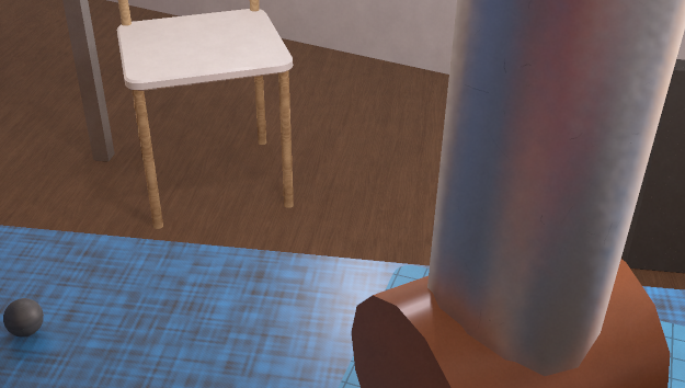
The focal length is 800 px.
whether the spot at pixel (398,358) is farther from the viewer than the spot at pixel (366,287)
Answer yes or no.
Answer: No
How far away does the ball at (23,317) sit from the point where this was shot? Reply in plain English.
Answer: The depth at the ball at (23,317) is 21.8 in.
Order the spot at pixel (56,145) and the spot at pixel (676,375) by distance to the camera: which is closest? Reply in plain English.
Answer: Of the spot at pixel (676,375) and the spot at pixel (56,145), the one nearer the lens is the spot at pixel (676,375).
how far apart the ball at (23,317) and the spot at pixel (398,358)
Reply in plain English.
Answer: From the ball at (23,317) to the spot at pixel (398,358) it is 12.1 in.
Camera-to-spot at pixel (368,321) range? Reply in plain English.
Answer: The distance between the lens and the spot at pixel (368,321) is 15.4 in.
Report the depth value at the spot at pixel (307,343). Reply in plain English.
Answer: Looking through the camera, the spot at pixel (307,343) is about 22.3 in away.
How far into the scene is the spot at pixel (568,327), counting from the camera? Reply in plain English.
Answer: Along the camera's viewing axis, the spot at pixel (568,327) is 13.2 in out.
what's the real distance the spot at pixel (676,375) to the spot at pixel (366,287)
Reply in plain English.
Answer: A straight line from the spot at pixel (676,375) to the spot at pixel (366,287) would be 8.7 in long.
